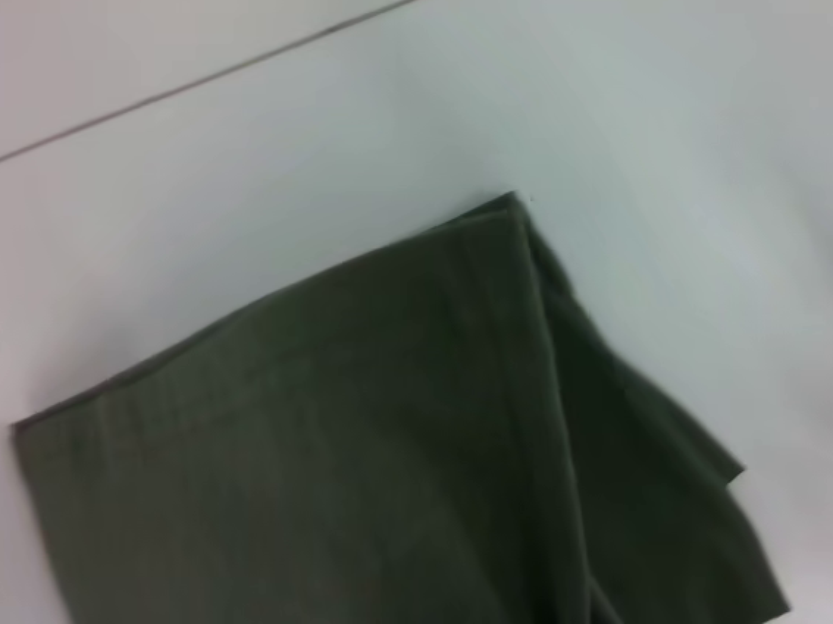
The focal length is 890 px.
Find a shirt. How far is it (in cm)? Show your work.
Position in the image: (379, 433)
Opposite edges: (49, 408), (682, 408)
Apparent size = 682 − 49 = 633 px
True size ≈ 29.0 cm
Depth = focal length × true size / apparent size = 890 × 29.0 / 633 = 40.8 cm
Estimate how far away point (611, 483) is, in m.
0.42
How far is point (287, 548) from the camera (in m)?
0.37
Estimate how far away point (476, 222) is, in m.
0.44
